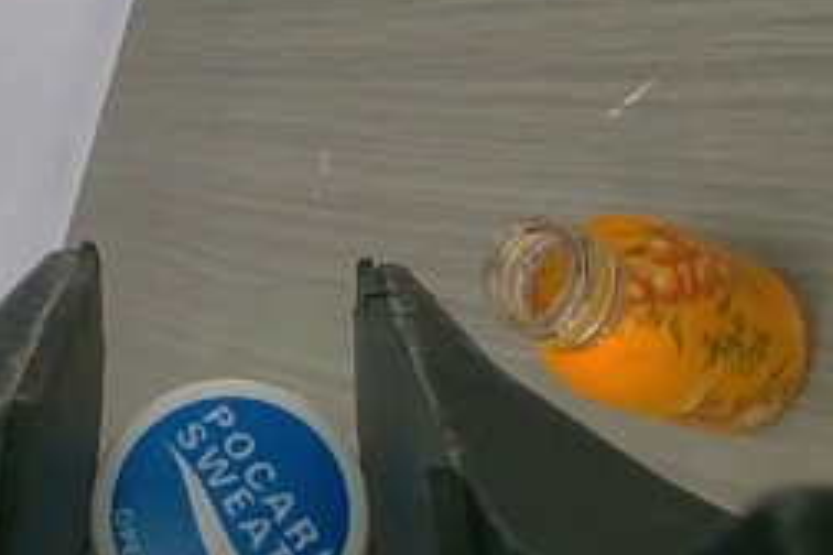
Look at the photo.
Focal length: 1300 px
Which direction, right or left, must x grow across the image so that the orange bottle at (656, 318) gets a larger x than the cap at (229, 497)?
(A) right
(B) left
(A)

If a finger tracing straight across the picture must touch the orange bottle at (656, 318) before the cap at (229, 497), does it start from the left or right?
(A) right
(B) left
(A)

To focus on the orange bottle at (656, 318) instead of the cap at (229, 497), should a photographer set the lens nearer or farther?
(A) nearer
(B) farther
(B)

